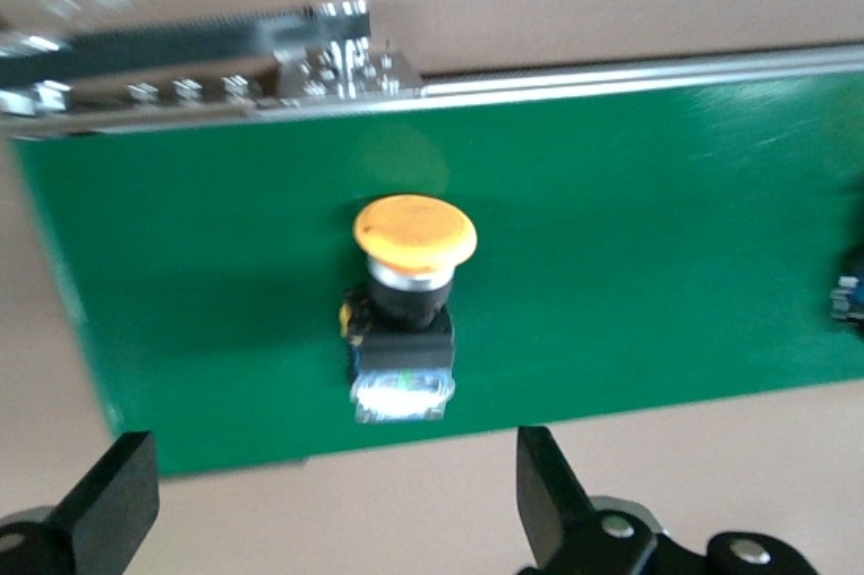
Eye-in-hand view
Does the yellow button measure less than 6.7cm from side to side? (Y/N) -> Y
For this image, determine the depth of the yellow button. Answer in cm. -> 20.1
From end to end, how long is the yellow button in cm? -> 4.1
